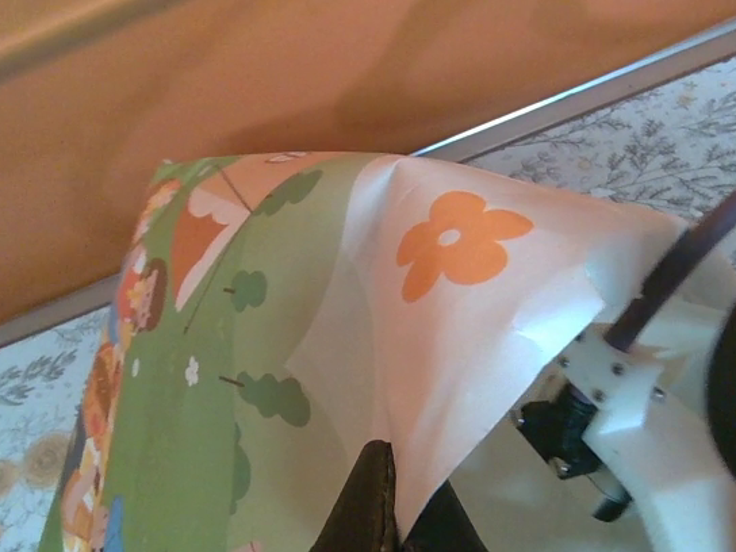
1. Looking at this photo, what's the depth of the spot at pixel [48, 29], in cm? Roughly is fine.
~31 cm
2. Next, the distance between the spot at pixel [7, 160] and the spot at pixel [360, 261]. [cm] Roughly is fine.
~32 cm
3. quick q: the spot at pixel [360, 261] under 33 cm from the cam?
Yes
